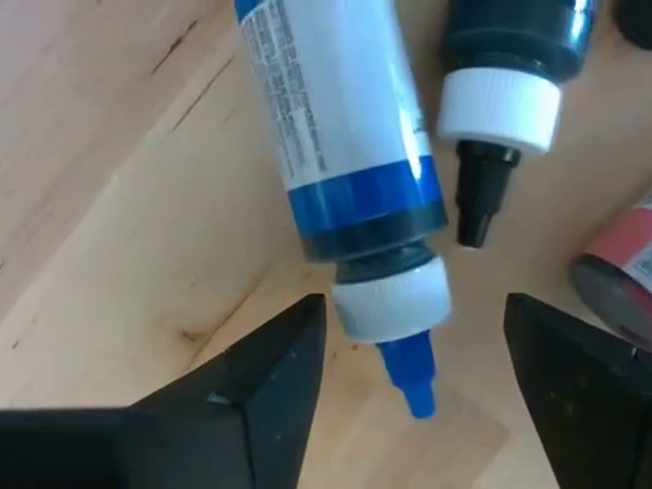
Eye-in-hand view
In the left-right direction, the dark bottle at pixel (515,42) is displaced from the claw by eighteen millimetres to the right.
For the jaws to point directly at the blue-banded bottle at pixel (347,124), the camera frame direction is up.
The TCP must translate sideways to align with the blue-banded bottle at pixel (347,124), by eighteen millimetres to the left.
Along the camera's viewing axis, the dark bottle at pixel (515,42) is ninety-seven millimetres out.
